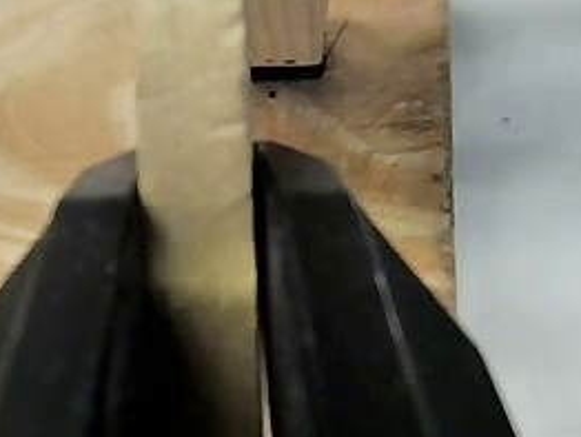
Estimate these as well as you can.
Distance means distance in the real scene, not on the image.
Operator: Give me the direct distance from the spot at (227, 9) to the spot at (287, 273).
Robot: Approx. 2.8cm.
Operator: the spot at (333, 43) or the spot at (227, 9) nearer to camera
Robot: The spot at (227, 9).
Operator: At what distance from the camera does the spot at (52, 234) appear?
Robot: Approx. 6.7cm.
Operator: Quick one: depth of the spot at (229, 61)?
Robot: Approx. 6.9cm.
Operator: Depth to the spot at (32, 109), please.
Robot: Approx. 14.6cm.
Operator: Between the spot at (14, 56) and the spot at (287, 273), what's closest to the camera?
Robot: The spot at (287, 273).
